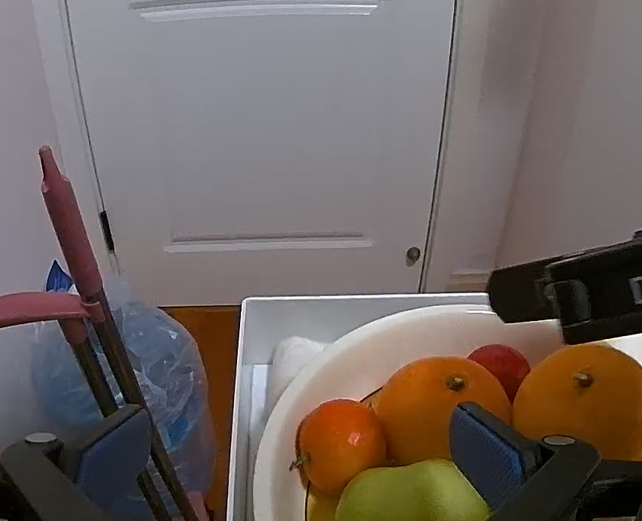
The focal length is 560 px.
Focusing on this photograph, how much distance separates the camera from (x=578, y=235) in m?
0.980

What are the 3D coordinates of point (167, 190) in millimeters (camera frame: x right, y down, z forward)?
(-344, -159, 1225)

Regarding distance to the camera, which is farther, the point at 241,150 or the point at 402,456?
the point at 241,150

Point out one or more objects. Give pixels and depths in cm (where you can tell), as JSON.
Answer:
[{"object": "small red fruit", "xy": [500, 366]}, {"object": "pink-handled mop", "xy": [75, 246], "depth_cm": 35.6}, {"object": "small tangerine", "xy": [342, 441], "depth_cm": 20.4}, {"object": "white box", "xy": [248, 366], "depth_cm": 24.5}, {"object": "white bowl", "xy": [301, 389], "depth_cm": 23.0}, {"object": "green pear", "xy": [410, 513], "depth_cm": 16.3}]

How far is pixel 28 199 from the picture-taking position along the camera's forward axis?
3.199 feet

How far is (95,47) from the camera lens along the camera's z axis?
1007mm

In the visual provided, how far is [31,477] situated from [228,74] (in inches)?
42.61

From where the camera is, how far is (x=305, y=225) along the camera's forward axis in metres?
1.310

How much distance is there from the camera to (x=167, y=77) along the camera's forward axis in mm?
1063

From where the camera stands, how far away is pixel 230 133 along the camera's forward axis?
1151mm

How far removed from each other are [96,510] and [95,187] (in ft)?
4.053

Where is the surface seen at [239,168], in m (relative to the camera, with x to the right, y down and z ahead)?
(-0.176, -0.200, 1.205)

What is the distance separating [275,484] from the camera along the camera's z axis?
0.196m

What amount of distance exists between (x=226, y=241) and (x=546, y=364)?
1.162 m

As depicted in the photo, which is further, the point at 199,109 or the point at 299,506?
the point at 199,109

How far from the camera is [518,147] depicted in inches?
47.61

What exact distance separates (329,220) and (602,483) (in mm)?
1228

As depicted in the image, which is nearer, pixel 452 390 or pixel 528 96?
pixel 452 390
